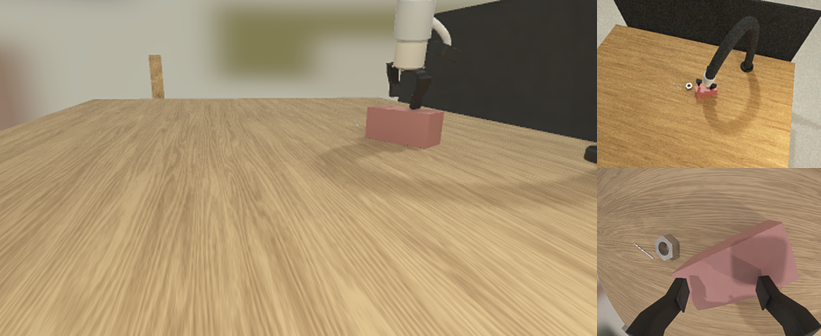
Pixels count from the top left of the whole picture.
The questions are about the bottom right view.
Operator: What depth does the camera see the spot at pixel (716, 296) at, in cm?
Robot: About 12.0 cm
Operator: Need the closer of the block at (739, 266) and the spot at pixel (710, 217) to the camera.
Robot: The block at (739, 266)
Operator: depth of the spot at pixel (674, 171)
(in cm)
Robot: About 15.1 cm
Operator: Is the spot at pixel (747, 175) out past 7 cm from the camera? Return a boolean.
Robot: True
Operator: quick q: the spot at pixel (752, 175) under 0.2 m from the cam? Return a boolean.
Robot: True
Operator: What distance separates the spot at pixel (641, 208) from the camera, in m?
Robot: About 0.195 m
